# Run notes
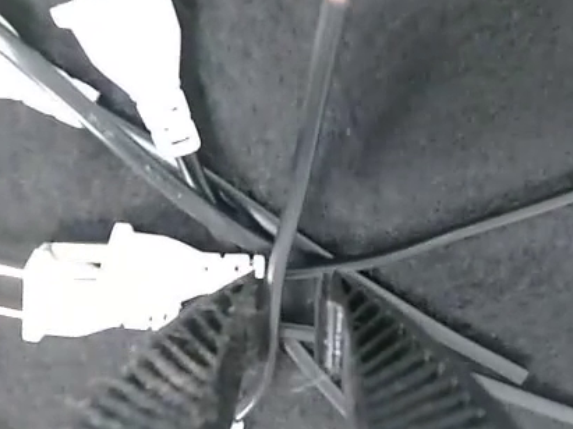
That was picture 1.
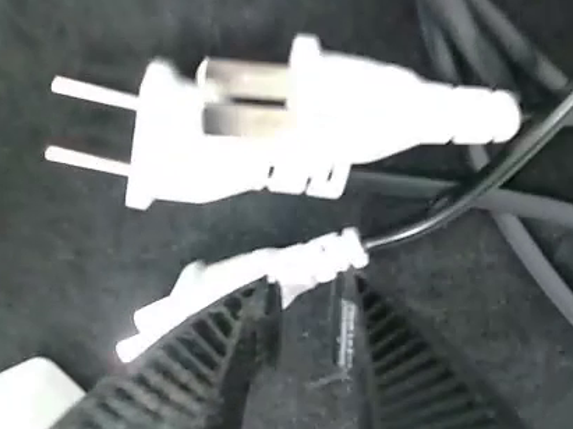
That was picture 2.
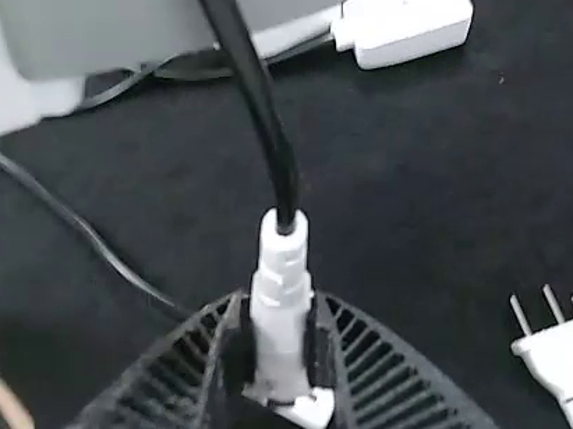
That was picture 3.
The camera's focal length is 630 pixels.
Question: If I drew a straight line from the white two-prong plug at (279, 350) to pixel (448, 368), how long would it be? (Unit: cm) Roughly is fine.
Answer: Approx. 12 cm.

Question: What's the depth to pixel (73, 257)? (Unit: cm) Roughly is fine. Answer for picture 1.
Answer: Approx. 16 cm.

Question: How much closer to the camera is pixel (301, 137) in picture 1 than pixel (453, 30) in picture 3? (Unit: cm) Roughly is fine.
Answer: 11 cm.

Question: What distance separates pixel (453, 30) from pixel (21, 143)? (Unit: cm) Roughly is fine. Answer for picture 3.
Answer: Approx. 18 cm.

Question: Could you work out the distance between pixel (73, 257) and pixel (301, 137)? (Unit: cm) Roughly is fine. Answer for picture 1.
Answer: Approx. 6 cm.

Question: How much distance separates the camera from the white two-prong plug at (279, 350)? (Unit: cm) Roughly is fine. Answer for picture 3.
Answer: Approx. 12 cm.

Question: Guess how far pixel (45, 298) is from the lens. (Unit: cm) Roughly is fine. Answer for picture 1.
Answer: Approx. 16 cm.

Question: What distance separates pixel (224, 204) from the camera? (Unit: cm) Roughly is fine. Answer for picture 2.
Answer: Approx. 12 cm.

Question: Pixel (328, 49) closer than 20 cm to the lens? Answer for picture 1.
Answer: Yes.

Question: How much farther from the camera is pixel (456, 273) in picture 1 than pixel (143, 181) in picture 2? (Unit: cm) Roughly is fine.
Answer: 5 cm.

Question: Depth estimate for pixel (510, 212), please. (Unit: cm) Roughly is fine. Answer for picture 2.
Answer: Approx. 12 cm.

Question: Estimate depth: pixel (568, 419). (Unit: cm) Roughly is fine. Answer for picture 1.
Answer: Approx. 17 cm.

